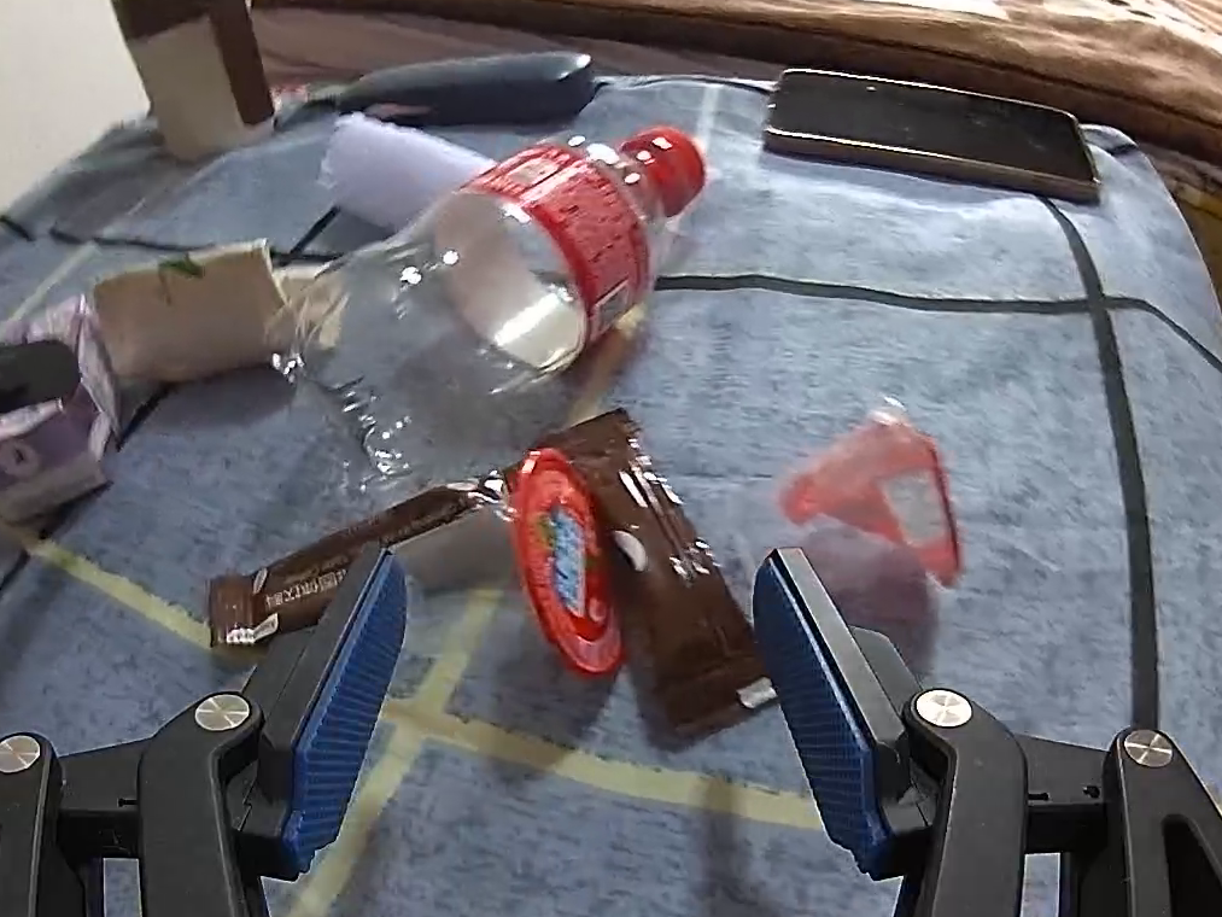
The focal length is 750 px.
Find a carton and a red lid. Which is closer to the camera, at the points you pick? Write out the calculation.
Carton: pixel (42, 427), depth: about 18.7 cm
Red lid: pixel (573, 566), depth: about 14.7 cm
Compare the depths: 14.7 < 18.7
Answer: red lid
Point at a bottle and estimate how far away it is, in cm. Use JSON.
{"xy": [495, 282], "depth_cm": 18.2}
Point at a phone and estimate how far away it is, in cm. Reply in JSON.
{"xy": [935, 132], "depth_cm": 29.7}
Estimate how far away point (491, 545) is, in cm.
17.4
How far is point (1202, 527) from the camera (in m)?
0.135
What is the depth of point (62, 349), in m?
0.172
